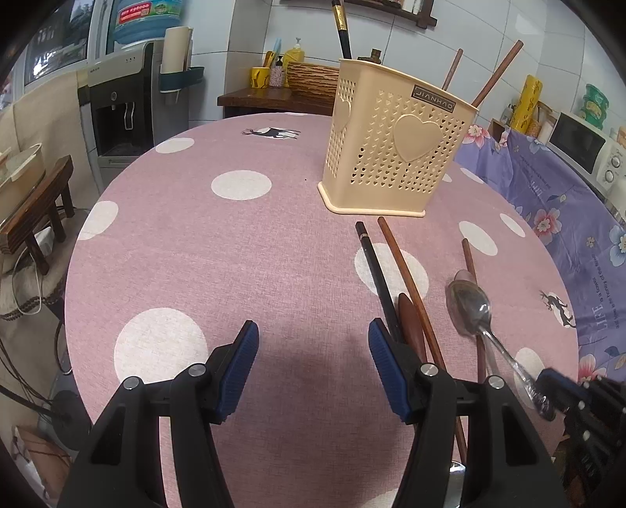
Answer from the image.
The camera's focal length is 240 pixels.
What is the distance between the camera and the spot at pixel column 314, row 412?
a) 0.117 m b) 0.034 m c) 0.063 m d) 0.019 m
a)
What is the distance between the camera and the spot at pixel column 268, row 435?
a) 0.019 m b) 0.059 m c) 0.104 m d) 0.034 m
c)
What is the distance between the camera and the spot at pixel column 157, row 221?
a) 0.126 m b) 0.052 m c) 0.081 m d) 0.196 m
d)
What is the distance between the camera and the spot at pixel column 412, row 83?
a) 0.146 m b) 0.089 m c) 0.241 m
a)
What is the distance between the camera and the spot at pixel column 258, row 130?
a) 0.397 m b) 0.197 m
a)
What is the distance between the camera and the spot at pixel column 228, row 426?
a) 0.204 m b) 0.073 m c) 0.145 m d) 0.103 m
d)
